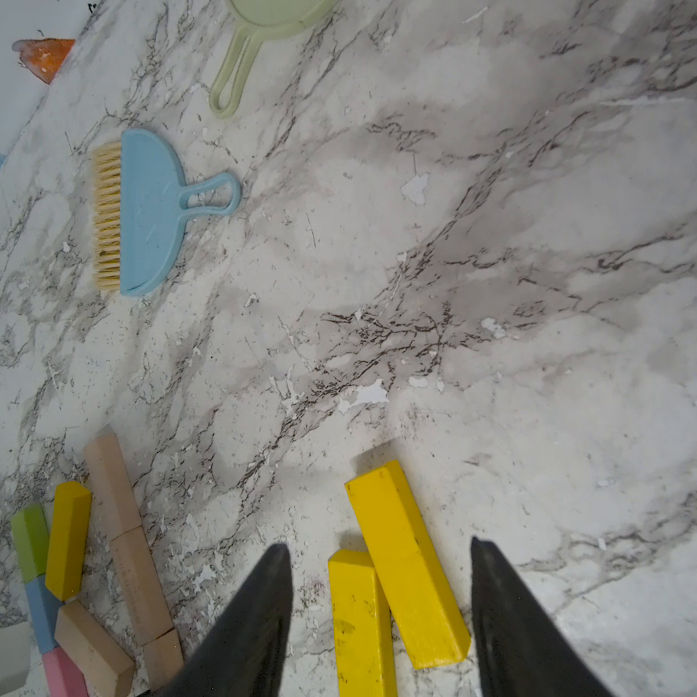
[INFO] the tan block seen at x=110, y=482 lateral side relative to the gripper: left
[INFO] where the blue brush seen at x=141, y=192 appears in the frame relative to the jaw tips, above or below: above
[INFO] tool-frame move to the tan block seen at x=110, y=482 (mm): left 208, then down 140, then forward 166
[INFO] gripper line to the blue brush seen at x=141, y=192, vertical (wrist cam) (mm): up 52
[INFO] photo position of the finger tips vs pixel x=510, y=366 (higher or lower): lower
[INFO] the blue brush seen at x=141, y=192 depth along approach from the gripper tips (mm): 256
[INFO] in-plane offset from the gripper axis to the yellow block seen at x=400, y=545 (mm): right 14, then down 86
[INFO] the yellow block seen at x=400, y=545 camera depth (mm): 199
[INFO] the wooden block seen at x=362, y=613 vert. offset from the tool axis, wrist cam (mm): down 124
